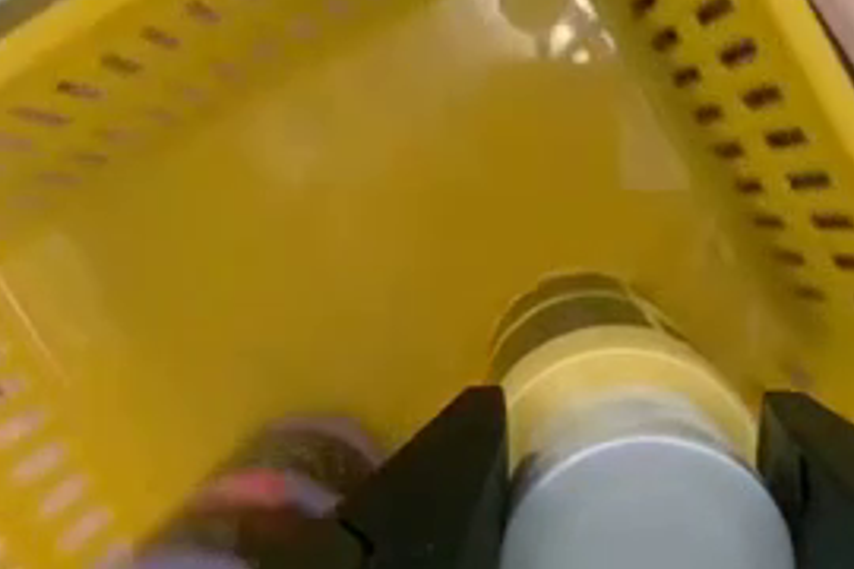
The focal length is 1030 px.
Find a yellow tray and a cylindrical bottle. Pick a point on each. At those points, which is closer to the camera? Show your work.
Yellow tray: pixel (457, 77), depth ≈ 18.3 cm
Cylindrical bottle: pixel (646, 538), depth ≈ 8.7 cm
Depths: 8.7 < 18.3
Closer: cylindrical bottle
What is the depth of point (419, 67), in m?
0.183
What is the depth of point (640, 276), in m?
0.187
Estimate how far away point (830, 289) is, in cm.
16.6
